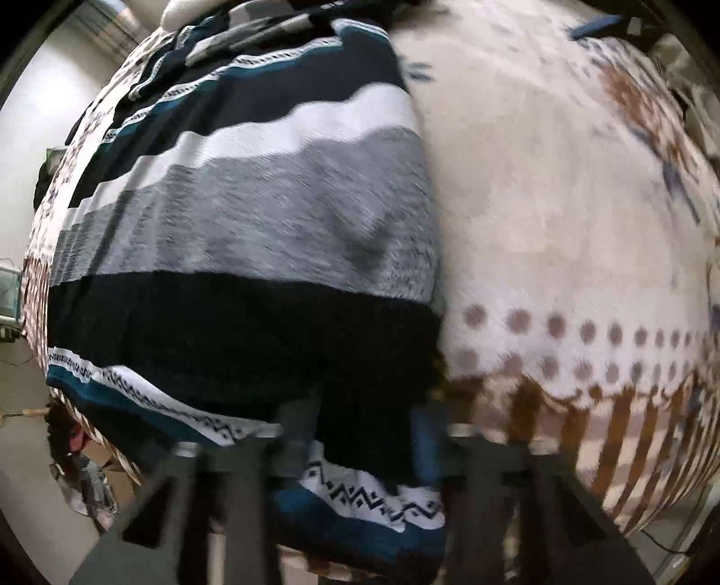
the floral bedspread near (563, 203) z-depth (centimeters) = 19.4
point (506, 390) to point (461, 218) straight line (centimeters) = 14.2
range to point (530, 328) (centimeters) = 19.0
